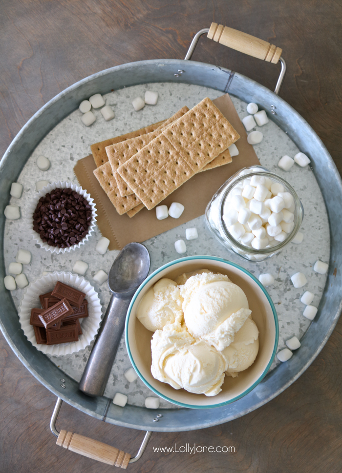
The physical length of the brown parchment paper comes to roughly 19.5 centimeters.
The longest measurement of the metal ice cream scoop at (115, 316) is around 17.2 centimeters.
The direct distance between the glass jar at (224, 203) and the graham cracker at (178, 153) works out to 8.9 centimeters.
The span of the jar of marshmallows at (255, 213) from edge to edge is 9.0 centimeters.
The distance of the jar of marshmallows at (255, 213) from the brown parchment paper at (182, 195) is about 10.5 centimeters.
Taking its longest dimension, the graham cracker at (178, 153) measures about 13.0 centimeters.
